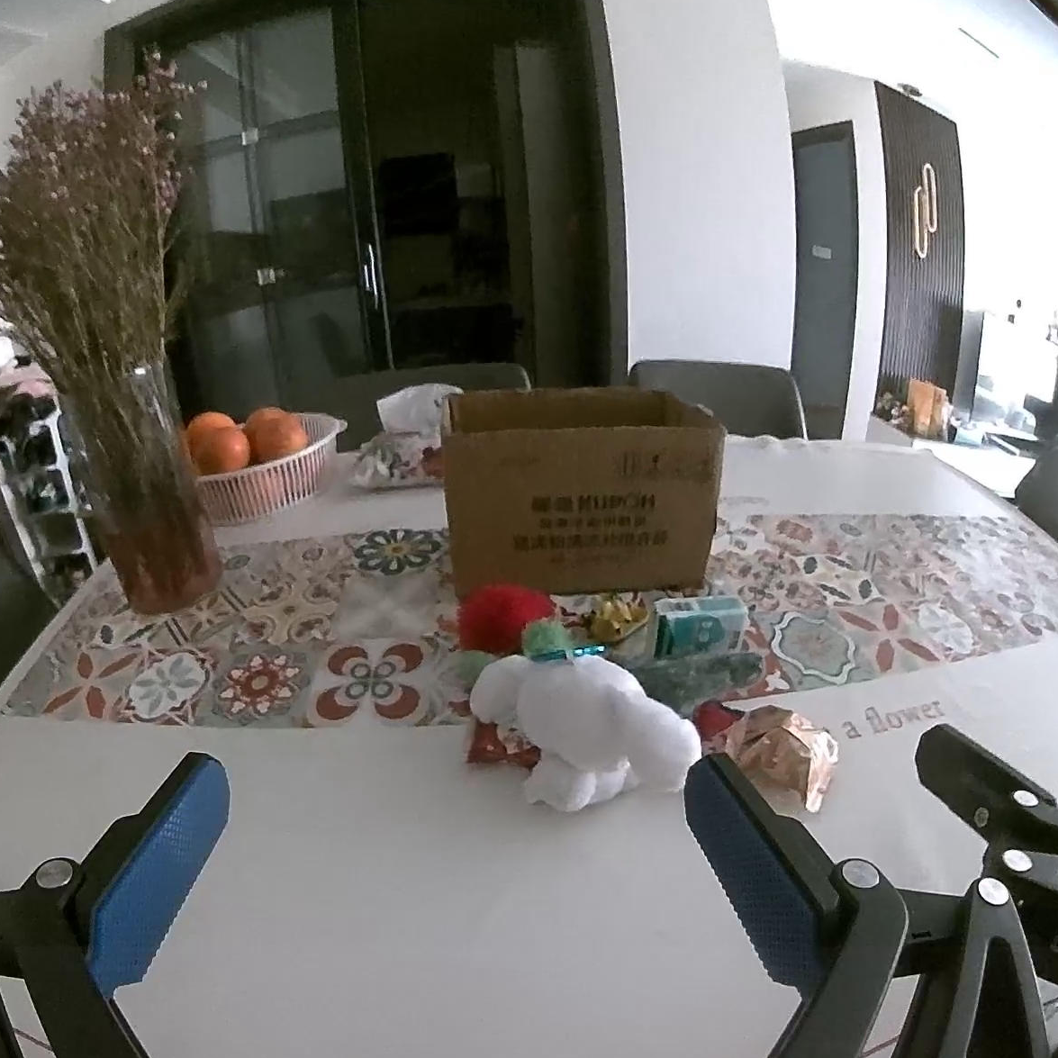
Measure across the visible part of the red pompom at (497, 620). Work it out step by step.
Actual span ≈ 5.5 cm
Edge pixels: (458, 620), (536, 620)
Apparent span = 536 - 458 = 78 px
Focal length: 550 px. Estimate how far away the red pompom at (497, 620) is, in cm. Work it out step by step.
Depth = focal length * actual span / apparent span = 550 * 5.5 / 78 = 38.8 cm
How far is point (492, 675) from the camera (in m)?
0.324
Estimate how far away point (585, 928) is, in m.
0.247
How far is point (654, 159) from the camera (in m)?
1.156
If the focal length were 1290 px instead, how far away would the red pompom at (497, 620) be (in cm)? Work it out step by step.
Depth = focal length * actual span / apparent span = 1290 * 5.5 / 78 = 91.0 cm
